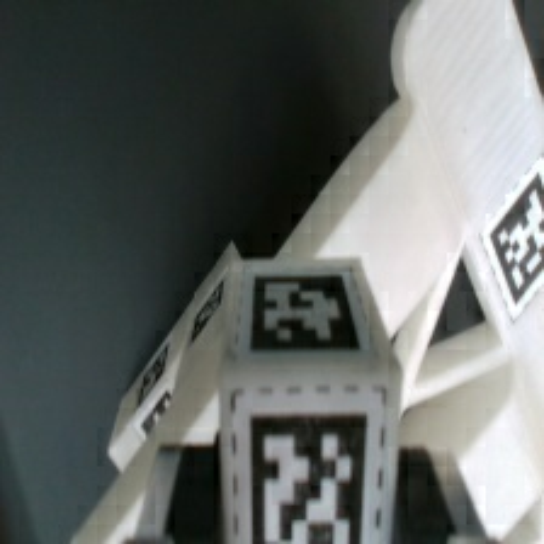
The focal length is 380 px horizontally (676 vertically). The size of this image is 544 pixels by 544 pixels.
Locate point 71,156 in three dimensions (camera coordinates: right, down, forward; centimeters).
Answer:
(-11.4, -3.5, 21.6)

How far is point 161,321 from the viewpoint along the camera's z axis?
0.24m

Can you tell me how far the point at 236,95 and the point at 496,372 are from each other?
0.15m

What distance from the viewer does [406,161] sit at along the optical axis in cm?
13.0

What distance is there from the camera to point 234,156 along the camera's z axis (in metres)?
0.22

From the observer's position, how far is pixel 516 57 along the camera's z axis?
0.13 m

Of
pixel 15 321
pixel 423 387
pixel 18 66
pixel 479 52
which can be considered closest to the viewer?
pixel 479 52

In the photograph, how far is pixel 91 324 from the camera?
0.23m

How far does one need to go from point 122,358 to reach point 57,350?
0.129 feet

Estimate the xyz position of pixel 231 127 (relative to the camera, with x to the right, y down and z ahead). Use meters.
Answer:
(-0.025, -0.045, 0.217)

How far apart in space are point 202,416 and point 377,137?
0.09m

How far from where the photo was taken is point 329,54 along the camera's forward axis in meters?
0.21

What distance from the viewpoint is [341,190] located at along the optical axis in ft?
0.46

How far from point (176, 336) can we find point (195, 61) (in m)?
0.09

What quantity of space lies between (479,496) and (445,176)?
73 millimetres

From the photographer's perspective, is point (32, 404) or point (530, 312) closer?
point (530, 312)

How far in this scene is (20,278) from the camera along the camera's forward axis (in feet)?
0.75

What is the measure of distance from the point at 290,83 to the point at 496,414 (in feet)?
0.44

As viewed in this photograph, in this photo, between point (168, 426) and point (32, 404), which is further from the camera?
point (32, 404)

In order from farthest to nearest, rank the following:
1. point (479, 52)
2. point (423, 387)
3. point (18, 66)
point (18, 66)
point (423, 387)
point (479, 52)

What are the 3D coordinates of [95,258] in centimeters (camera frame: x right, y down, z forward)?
(-10.6, -0.3, 22.8)

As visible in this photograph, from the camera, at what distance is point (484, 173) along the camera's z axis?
5.39 inches
